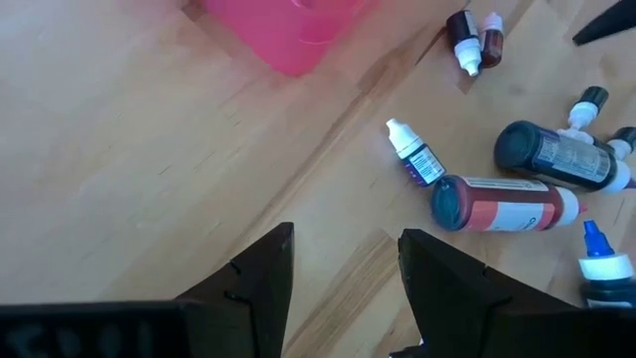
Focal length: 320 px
<question>Is the white cap at x=469, y=48 inside a full-height crop that spans from the image's right edge to the gripper?</question>
<answer>yes</answer>
<question>If you counted objects on each side of the photo's vertical midline, which side's count, right or left, would leave out the dark food coloring bottle at x=422, y=164?</question>
<answer>left</answer>
<question>After a pan to centre the white cap at x=469, y=48 that stops halfway, on which side of centre does the white cap at x=469, y=48 remain, left or right?</question>
<answer>right</answer>
